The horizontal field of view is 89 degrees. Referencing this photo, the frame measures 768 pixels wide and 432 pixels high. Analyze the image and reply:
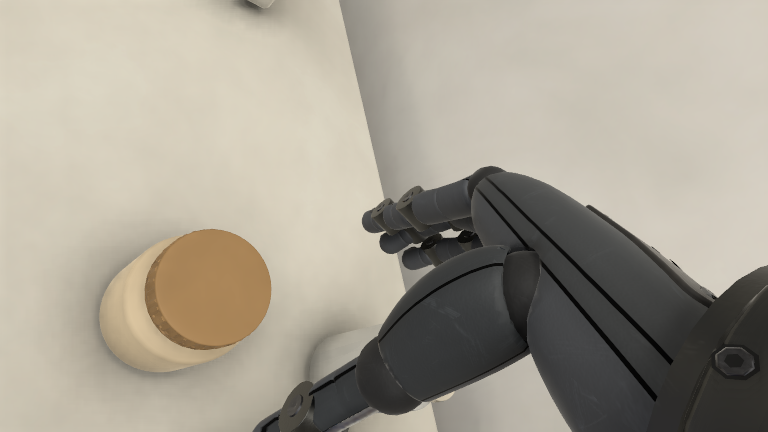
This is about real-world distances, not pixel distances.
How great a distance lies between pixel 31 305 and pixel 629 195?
0.56 m

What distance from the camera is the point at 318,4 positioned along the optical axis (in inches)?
24.47

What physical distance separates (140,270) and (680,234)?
508 mm

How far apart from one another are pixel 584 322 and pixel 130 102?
1.304 ft

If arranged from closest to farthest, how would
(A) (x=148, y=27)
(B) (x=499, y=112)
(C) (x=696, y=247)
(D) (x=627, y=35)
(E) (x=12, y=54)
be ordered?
(E) (x=12, y=54) < (A) (x=148, y=27) < (C) (x=696, y=247) < (D) (x=627, y=35) < (B) (x=499, y=112)

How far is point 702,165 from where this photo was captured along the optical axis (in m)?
0.42

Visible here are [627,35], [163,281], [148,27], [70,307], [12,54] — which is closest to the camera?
[163,281]

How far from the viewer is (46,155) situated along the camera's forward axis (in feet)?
0.94

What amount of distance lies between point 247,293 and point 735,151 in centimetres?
48.6

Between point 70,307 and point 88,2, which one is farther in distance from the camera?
point 88,2

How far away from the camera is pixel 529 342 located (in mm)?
73

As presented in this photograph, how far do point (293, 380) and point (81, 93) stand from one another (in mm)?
304

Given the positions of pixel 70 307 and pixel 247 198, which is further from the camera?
pixel 247 198

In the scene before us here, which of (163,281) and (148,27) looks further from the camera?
(148,27)

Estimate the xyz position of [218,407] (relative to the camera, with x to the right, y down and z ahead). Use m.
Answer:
(-0.131, 0.152, 0.311)

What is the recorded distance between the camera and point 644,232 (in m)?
0.45

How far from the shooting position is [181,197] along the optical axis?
34.8cm

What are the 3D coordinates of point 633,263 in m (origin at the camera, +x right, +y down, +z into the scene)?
(0.043, 0.008, 0.067)

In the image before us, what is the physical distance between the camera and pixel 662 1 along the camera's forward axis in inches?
17.80

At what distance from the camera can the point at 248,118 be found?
436 mm

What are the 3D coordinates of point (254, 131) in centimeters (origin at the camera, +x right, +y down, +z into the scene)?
(-14.4, -9.4, 43.6)

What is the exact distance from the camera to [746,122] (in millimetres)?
397

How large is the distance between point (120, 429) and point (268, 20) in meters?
0.48
